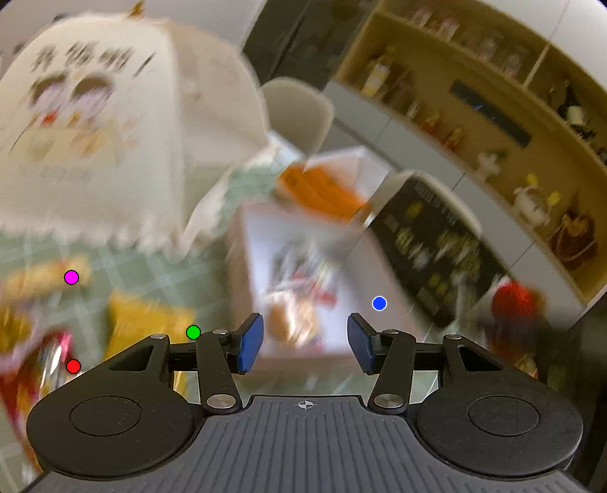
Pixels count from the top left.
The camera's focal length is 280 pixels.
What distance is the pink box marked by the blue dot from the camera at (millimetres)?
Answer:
370
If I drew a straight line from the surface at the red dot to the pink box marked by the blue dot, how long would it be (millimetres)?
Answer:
360
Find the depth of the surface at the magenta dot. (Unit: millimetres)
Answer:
198
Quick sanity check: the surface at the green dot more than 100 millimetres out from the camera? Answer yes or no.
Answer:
yes
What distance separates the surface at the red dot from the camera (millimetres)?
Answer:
161
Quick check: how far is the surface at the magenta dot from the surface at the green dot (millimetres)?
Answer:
134
